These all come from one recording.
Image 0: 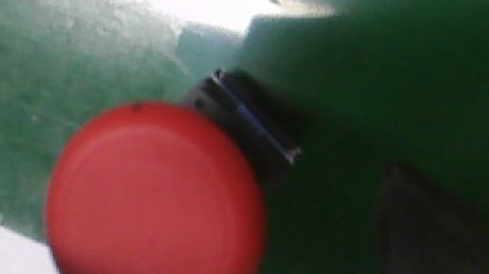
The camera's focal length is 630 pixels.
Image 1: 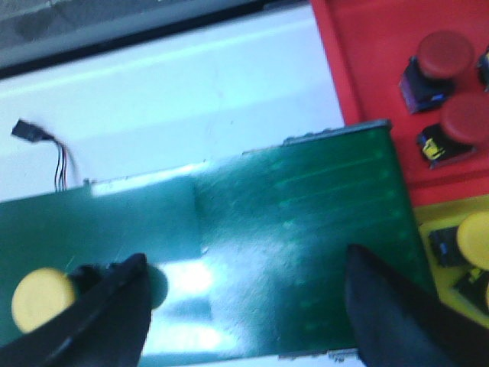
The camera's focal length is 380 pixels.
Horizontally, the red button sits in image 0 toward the left.
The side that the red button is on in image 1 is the right.
